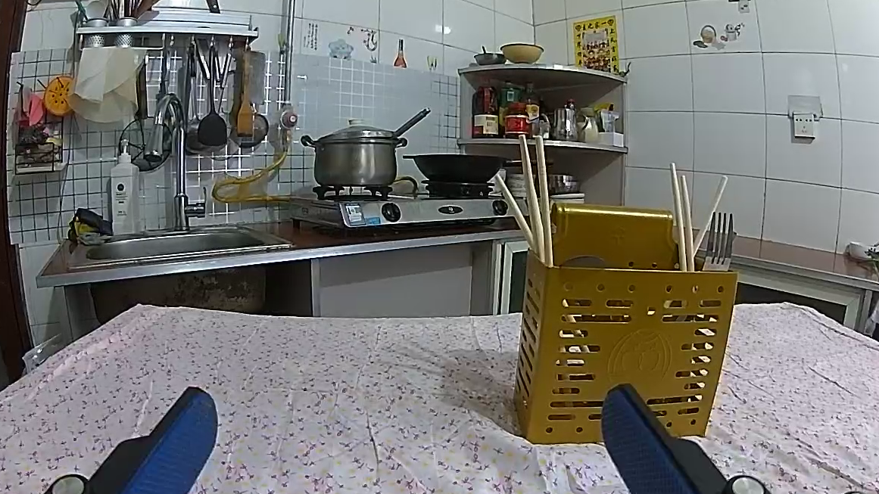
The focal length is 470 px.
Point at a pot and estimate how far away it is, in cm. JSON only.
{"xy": [353, 155], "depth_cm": 130.2}
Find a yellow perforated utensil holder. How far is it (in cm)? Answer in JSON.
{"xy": [597, 329], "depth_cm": 29.2}
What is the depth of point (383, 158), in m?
1.342
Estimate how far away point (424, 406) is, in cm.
35.9
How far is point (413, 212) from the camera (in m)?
1.295
